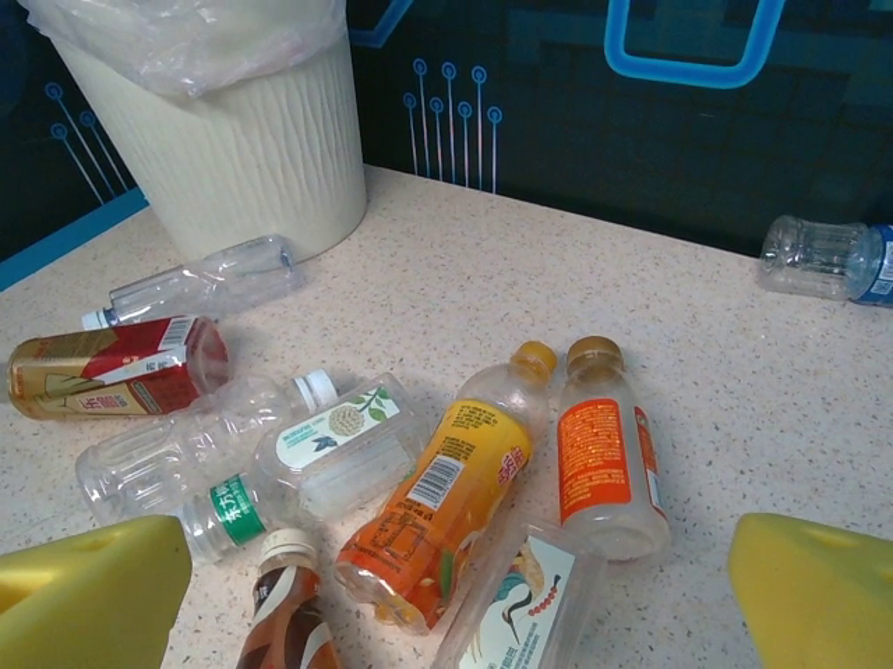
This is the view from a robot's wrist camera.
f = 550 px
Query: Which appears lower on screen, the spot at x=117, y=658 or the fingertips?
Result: In the picture, the spot at x=117, y=658 appears lower than the fingertips.
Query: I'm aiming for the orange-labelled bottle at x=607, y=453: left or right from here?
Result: The answer is right.
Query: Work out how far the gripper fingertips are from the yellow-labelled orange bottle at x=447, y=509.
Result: Approximately 20.6 cm.
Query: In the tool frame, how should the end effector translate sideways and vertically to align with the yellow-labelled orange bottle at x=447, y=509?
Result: Go 0.3 cm left and 13.8 cm down.
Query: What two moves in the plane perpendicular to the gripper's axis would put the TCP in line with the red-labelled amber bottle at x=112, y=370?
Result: The gripper should go 24.1 cm left and 11.7 cm down.
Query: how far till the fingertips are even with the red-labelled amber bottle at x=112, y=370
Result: About 26.6 cm.
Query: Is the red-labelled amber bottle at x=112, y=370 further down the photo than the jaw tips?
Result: No.
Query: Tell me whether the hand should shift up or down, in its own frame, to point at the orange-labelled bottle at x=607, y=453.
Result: For pointing at the orange-labelled bottle at x=607, y=453, the required vertical shift in the gripper's own frame is down.
